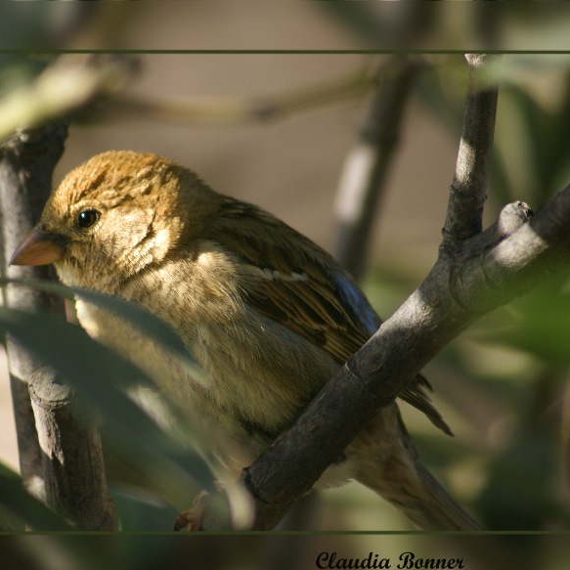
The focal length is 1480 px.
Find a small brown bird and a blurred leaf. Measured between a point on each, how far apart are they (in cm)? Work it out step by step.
Small brown bird: at (230, 312), depth ≈ 39.3 cm
Blurred leaf: at (51, 350), depth ≈ 26.6 cm
Offset in the image plane ≈ 3.6 cm
Depth offset = 39.3 - 26.6 = 12.7 cm
Distance = √(offset in the image plane² + depth offset²) = √(3.6² + 12.7²) = 13.2 cm
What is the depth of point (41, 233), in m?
0.38
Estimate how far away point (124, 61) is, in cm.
30.0
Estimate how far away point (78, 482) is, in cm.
31.7
